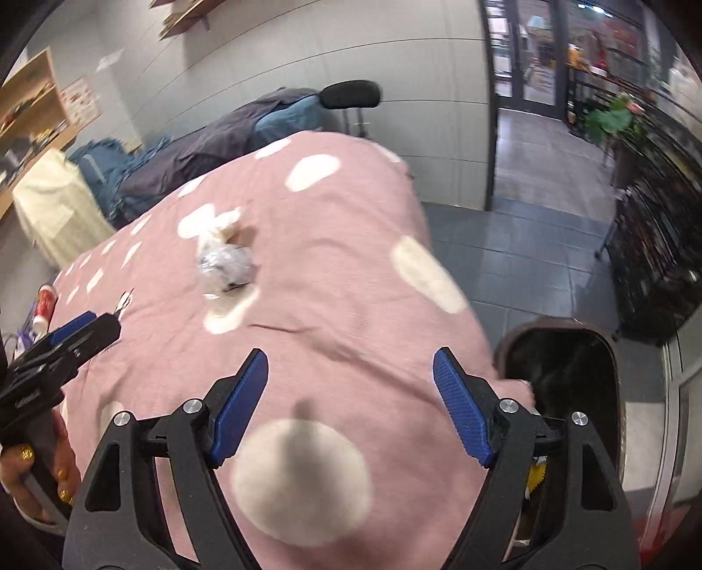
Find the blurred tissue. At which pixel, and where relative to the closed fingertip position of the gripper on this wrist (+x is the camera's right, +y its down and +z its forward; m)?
(217, 228), offset (-0.158, -0.101, 0.153)

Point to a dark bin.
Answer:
[610,360]

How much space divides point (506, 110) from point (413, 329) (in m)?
4.268

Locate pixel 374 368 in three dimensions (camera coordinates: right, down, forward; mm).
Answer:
(11, 43, 134)

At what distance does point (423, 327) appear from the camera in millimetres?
160

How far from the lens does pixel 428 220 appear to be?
1.298 meters

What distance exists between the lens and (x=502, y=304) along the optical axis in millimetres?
913

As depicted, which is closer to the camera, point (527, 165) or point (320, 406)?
point (320, 406)

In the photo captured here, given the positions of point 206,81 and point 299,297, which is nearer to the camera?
point 299,297

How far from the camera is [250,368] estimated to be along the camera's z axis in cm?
9.7

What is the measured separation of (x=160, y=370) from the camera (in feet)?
0.593

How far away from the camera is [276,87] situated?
1146mm

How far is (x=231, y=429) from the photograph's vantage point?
0.071 m

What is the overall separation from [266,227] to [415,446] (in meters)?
0.271

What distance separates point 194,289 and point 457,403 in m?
0.311

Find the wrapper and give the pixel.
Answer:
[226, 265]

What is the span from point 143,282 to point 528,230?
4.760 ft

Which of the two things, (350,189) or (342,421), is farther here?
(350,189)

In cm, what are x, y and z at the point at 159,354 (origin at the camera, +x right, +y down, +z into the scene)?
(-18.2, 6.6, 19.9)

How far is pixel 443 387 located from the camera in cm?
10.0
